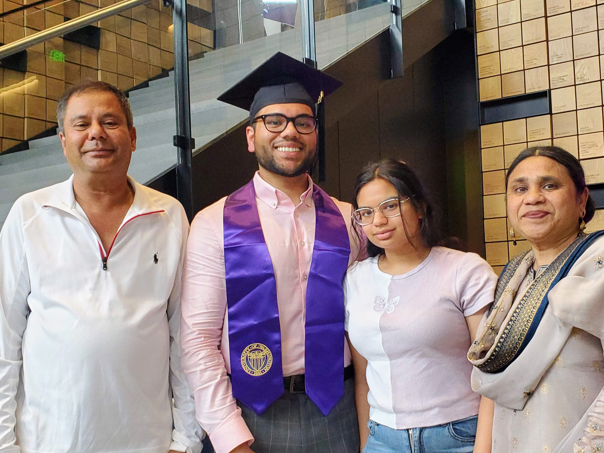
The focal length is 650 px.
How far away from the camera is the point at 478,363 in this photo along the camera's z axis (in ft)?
4.27

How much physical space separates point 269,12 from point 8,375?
7.57 ft

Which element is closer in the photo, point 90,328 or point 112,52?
point 90,328

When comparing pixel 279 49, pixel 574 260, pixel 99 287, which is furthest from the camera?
pixel 279 49

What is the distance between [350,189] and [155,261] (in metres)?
2.43

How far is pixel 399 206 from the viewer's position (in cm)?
155

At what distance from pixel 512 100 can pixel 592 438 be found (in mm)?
3225

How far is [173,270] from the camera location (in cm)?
159

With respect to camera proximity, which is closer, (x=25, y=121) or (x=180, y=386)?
(x=180, y=386)

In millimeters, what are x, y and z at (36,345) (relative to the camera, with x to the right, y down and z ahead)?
(-590, 266, 1446)

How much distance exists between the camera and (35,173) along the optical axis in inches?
92.5

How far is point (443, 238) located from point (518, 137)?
8.72ft

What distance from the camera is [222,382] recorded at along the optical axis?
5.07 feet

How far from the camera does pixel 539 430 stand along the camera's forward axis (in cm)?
124

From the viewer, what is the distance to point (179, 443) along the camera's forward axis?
1528 mm

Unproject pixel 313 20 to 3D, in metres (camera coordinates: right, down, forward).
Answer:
(0.06, -1.04, 3.28)

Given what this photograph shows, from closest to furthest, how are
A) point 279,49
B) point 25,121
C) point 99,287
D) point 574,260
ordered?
point 574,260 → point 99,287 → point 25,121 → point 279,49

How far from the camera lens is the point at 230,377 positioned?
1.60 meters

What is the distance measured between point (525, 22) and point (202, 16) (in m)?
2.12

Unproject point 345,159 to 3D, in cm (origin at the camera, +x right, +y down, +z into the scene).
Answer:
(26, -41, 393)

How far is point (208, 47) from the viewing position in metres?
2.75

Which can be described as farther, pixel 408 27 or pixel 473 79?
pixel 473 79

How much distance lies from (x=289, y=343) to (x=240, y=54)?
170cm
